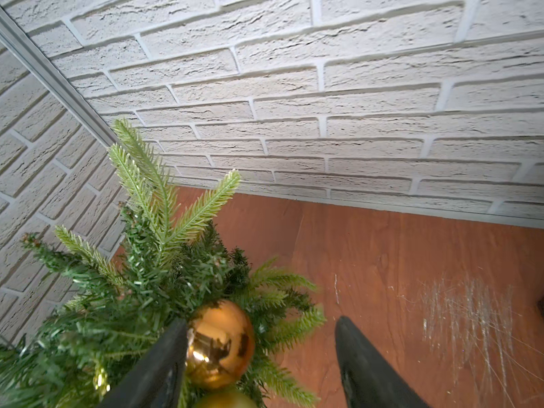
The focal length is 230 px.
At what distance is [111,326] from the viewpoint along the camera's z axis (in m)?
0.145

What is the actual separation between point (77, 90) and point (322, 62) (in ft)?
2.054

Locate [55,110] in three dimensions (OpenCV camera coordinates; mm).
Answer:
(-545, -221, 553)

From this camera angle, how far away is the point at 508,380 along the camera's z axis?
0.332m

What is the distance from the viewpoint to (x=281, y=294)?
226mm

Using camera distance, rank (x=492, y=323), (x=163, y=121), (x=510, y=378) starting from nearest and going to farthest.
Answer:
(x=510, y=378) → (x=492, y=323) → (x=163, y=121)

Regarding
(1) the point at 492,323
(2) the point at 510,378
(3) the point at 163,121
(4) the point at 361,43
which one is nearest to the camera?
(4) the point at 361,43

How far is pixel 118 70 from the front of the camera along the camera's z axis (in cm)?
47.6

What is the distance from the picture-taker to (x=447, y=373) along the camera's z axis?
1.146 ft

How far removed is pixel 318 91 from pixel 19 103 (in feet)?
2.155

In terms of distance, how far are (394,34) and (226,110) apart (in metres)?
0.305

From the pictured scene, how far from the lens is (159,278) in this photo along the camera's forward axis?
0.164 metres

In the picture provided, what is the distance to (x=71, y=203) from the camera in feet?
1.973

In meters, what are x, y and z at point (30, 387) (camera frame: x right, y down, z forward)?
(-0.139, 0.098, 0.127)

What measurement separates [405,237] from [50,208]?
83.2cm

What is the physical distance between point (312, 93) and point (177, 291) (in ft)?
1.129

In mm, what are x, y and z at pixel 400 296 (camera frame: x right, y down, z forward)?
(225, 152, 416)

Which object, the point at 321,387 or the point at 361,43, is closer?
the point at 361,43

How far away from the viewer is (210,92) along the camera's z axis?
44.7 cm

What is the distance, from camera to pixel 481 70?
279 mm

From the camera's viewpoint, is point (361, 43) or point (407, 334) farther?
point (407, 334)

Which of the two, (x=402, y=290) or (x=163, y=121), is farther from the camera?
(x=163, y=121)

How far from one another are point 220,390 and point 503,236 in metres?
0.530
